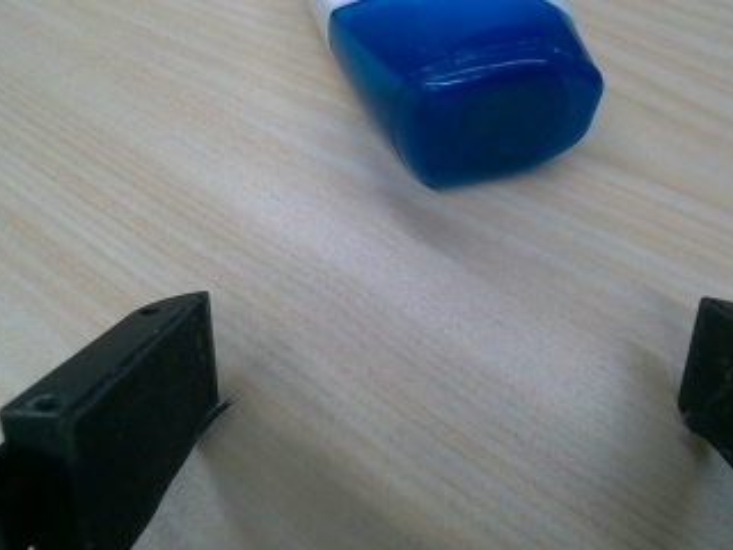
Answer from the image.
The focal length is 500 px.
- Given 54 millimeters, is the blue cap at pixel (468, 88) nearer the camera than that? Answer in JSON.
- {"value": false}
- Given 300 millimeters, is the surface at (184, 198) nearer the camera than that? Answer in JSON.
- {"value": true}
- Given 250 millimeters, is the surface at (79, 49) nearer the camera than that? Answer in JSON.
- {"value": true}
- Given 200 millimeters, is the surface at (101, 223) nearer the camera than that? Answer in JSON.
- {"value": true}
- Given 83 millimeters, is the surface at (566, 175) nearer the camera than that? Answer in JSON.
- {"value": false}
